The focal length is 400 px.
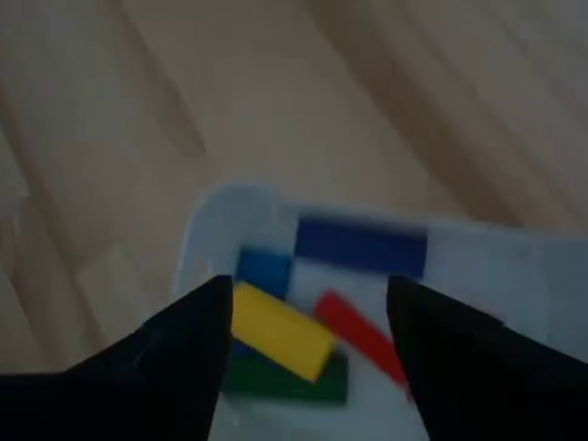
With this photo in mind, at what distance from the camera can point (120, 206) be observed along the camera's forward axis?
282 mm

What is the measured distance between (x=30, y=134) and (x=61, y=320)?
0.492 ft

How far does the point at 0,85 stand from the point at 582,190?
0.427 metres

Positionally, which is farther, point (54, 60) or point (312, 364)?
point (54, 60)

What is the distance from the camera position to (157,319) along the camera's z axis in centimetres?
7.6

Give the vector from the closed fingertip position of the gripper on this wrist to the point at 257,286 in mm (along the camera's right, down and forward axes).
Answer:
(-26, 19, 118)

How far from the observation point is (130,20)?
0.303 meters

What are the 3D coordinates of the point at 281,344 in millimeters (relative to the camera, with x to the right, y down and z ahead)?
(-7, 64, 204)

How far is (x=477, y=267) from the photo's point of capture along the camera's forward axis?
0.761ft

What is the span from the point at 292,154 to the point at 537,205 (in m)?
0.148

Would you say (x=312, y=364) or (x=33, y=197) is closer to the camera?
(x=312, y=364)

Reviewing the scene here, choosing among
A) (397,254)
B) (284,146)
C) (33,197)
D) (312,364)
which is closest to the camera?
(312,364)

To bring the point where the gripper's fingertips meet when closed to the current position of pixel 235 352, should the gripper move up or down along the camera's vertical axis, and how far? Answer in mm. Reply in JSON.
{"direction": "down", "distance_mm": 55}

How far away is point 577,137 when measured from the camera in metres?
0.234

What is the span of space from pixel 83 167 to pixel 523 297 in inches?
12.01

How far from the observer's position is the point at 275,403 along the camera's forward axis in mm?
230

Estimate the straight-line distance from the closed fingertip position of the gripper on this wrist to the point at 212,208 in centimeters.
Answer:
9.4

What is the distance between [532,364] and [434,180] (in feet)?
0.640

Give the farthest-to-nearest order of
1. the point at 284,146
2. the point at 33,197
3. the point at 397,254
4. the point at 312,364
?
the point at 33,197
the point at 284,146
the point at 397,254
the point at 312,364

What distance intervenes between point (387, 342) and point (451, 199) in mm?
93

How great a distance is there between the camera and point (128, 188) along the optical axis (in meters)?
0.283

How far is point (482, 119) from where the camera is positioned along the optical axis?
0.804 ft

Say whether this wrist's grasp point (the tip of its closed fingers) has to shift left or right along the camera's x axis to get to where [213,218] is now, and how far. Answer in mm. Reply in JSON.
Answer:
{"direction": "left", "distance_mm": 45}

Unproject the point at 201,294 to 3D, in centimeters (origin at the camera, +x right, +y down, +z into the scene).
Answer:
(-2.1, 1.7, 8.9)

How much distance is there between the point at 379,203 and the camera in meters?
0.249

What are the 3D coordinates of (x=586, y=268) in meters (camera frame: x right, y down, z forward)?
(0.160, 0.027, 0.224)

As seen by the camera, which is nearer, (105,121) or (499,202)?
(499,202)
